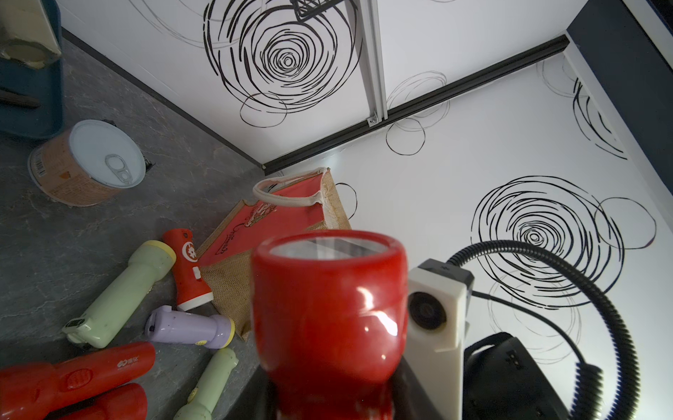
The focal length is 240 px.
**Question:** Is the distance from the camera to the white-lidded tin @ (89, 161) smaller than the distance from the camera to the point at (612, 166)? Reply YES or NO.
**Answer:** YES

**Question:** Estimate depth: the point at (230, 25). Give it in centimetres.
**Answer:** 41.3 cm

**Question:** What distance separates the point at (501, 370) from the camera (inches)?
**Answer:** 6.5 in

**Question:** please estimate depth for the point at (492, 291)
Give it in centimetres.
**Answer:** 62.8 cm

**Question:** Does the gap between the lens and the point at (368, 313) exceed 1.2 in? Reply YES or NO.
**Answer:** YES

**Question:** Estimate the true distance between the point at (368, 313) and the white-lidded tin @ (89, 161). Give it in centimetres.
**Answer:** 33.0 cm

